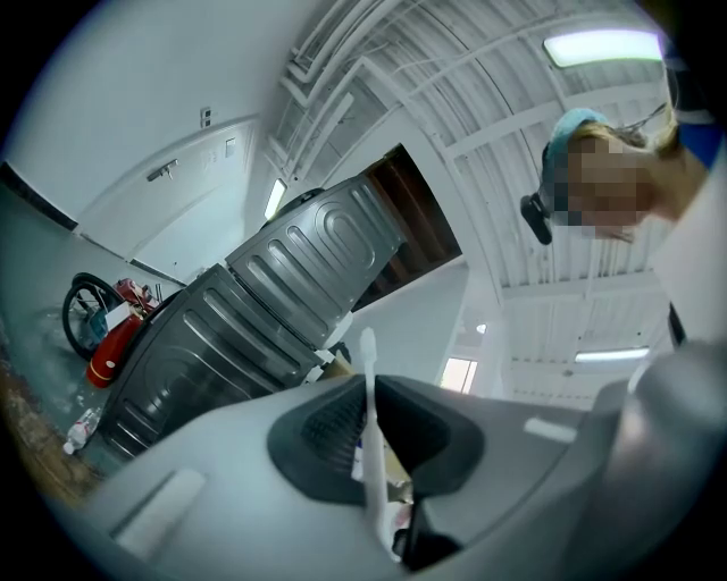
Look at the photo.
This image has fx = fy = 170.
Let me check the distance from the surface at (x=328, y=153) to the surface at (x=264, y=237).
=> 1.91m
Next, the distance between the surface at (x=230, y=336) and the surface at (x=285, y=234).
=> 0.40m
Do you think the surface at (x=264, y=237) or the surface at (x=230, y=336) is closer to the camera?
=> The surface at (x=230, y=336)
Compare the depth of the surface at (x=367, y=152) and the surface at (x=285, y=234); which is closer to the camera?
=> The surface at (x=285, y=234)
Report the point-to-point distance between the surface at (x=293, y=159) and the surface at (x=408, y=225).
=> 1.65m
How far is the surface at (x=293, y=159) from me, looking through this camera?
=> 1.74m
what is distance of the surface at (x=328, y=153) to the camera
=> 1.73m
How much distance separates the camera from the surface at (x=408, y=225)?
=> 1.75m
